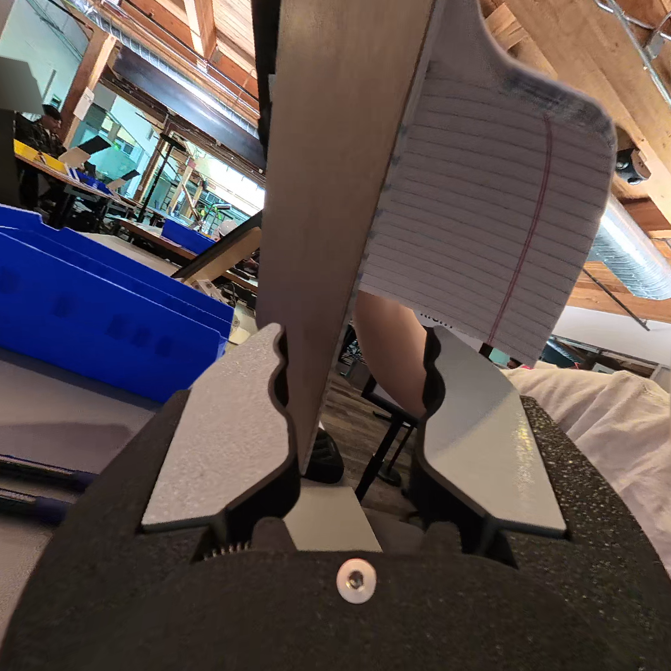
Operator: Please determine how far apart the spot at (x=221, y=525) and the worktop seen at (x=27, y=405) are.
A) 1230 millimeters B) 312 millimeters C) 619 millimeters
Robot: B
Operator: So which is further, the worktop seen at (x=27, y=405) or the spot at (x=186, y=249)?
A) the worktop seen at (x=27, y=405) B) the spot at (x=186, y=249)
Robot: B
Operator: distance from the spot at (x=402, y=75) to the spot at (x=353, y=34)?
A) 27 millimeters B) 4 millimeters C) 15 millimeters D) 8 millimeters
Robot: A
